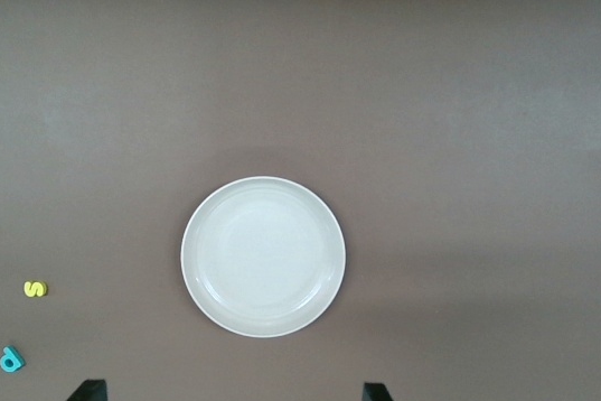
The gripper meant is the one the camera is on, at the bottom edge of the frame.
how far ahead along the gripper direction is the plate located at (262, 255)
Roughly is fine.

Moving straight along its axis, the tool tip reaches the level of the plate located at (262, 255) after 38 centimeters.

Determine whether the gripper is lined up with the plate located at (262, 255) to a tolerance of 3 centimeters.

yes

